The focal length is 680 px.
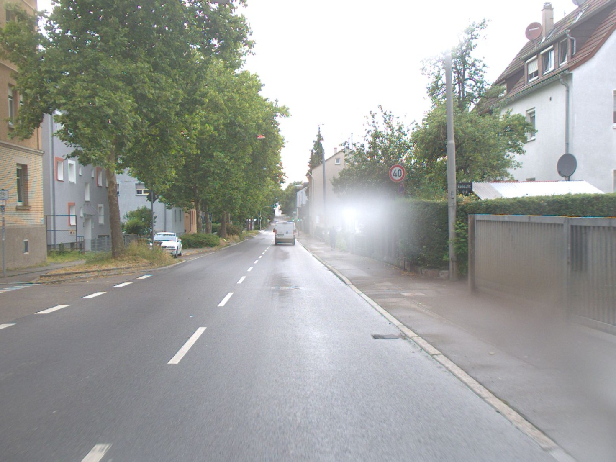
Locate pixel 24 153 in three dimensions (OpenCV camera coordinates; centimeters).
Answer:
(-1275, -332, 3022)

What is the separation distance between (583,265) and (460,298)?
4732 millimetres

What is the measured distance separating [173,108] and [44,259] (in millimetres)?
11642

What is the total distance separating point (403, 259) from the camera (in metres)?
25.3

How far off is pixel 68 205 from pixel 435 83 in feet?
92.1

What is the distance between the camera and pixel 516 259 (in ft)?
43.0

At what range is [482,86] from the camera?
26.2 metres

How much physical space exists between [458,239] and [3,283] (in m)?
14.1

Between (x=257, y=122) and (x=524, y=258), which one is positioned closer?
(x=524, y=258)

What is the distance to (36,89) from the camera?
21029 mm

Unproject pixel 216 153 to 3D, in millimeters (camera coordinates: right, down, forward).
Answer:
(-6547, -5290, 48646)

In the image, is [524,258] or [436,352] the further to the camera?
[524,258]

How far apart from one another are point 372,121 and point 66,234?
23137 mm

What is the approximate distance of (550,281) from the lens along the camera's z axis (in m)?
11.4

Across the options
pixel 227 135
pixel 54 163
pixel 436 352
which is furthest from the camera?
pixel 227 135

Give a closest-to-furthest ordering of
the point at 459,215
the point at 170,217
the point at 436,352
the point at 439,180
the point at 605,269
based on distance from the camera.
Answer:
the point at 436,352 < the point at 605,269 < the point at 459,215 < the point at 439,180 < the point at 170,217

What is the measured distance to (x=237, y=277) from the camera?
22.5 meters

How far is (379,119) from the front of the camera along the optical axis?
107 feet

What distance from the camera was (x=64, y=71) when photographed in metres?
21.0

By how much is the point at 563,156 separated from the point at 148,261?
1674 cm

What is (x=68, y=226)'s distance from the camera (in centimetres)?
4513

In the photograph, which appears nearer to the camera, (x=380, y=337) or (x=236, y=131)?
(x=380, y=337)

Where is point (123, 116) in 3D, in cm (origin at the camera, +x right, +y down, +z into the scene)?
(-573, -340, 2096)
